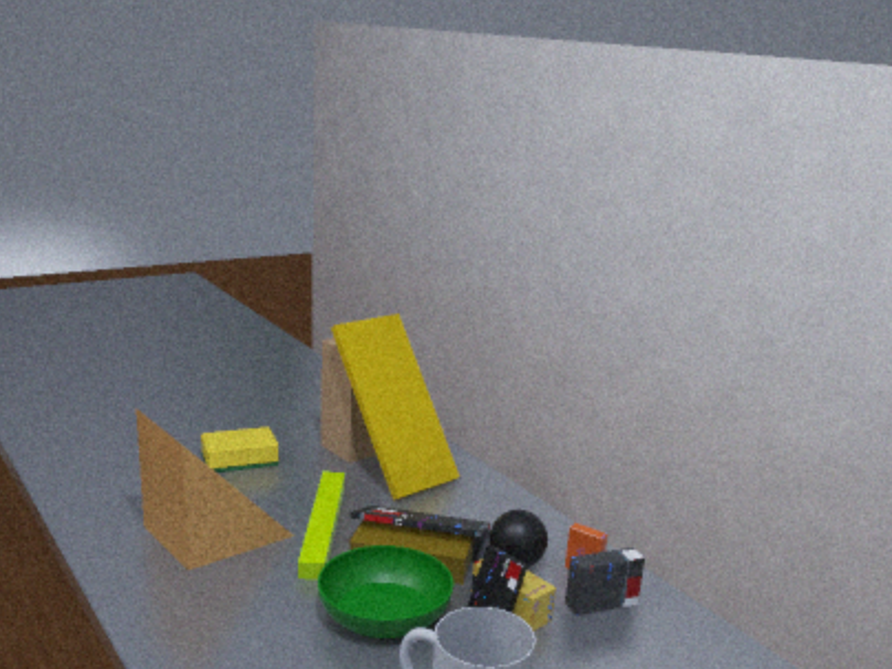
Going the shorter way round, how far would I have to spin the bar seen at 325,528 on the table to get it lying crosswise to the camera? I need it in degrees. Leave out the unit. 90
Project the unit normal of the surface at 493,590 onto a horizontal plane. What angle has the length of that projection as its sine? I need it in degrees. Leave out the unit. 71
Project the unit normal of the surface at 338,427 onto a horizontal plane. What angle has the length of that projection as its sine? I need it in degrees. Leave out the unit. 90
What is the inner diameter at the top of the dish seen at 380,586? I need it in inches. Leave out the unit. 5
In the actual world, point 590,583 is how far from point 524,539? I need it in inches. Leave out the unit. 4
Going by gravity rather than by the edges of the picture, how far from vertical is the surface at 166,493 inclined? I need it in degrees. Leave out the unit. 0
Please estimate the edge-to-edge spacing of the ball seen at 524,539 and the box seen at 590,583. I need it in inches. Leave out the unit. 2
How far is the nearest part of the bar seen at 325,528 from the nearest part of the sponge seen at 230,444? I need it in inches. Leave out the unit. 3
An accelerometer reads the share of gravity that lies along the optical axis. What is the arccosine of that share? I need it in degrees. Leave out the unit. 72
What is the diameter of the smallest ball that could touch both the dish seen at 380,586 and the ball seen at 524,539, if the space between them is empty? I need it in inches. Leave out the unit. 3
